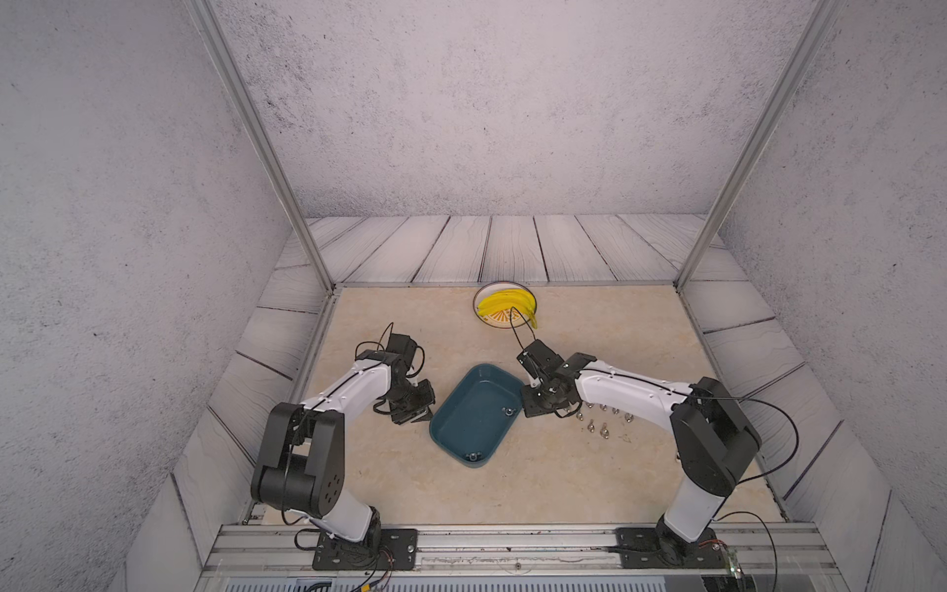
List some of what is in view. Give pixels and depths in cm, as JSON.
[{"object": "yellow banana bunch", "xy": [521, 300], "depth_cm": 111.9}, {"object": "aluminium mounting rail", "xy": [445, 550], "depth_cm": 76.1}]
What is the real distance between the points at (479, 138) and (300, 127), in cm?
42.7
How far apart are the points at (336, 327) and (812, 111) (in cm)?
128.0
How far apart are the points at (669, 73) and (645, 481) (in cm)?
90.0
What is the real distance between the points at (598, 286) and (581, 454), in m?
0.57
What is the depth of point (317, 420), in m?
0.47
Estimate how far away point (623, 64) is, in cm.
79.7
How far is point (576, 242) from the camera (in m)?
1.15
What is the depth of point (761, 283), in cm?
92.1
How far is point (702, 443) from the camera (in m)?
0.46
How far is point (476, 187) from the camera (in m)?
1.01
